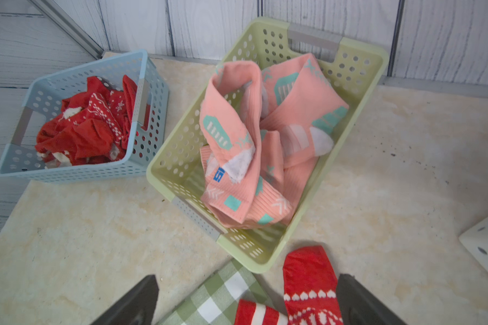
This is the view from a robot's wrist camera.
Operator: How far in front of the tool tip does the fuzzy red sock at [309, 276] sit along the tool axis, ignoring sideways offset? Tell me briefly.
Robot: Roughly 0.095 meters.
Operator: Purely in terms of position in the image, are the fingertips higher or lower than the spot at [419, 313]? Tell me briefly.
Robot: In the image, the fingertips appear higher than the spot at [419, 313].
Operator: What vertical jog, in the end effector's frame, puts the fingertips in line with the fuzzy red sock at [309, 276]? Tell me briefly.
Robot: Shift 0.128 meters down.
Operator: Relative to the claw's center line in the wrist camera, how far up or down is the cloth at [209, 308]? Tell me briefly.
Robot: Move 0.176 meters down.
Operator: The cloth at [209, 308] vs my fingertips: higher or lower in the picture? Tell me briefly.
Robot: In the picture, the cloth at [209, 308] appears lower than the fingertips.
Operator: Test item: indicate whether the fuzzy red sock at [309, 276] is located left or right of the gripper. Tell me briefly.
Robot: I'm going with right.
